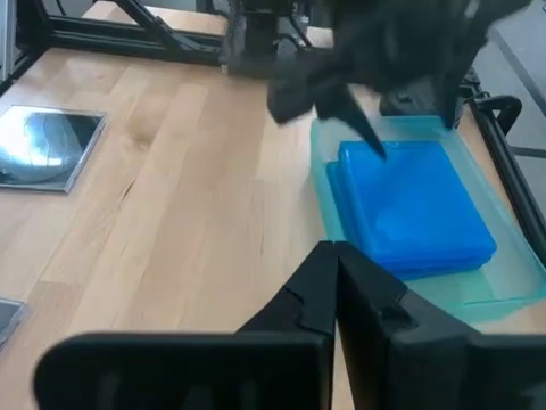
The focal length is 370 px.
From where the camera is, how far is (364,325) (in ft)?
0.243

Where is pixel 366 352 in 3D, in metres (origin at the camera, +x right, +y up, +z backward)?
(0.019, -0.030, -0.073)

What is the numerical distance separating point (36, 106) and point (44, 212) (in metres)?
0.200

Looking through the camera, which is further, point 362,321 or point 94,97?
point 94,97

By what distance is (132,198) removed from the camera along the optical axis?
1.422 ft

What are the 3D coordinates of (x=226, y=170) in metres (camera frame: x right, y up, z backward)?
(-0.057, 0.044, -0.471)

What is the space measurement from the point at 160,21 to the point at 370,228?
46.5 cm

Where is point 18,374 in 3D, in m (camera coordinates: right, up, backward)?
(-0.204, -0.137, -0.311)

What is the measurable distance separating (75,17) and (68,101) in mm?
214

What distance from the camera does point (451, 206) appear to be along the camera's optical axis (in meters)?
0.405

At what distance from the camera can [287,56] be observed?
23.94 inches

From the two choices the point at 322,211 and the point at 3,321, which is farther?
the point at 322,211

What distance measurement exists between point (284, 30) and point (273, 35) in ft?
0.089

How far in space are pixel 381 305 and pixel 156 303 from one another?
1.060 ft

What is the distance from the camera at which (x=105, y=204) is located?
0.425m

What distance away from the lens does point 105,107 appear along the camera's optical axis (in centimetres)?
53.5

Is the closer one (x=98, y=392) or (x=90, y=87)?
(x=98, y=392)

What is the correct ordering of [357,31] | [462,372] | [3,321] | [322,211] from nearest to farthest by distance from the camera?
[462,372], [357,31], [3,321], [322,211]

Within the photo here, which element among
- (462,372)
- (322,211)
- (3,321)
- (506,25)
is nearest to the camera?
(462,372)

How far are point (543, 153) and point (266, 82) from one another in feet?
6.407

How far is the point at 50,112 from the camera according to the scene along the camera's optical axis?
20.40 inches

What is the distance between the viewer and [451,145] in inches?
18.59

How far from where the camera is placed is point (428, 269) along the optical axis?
376 mm
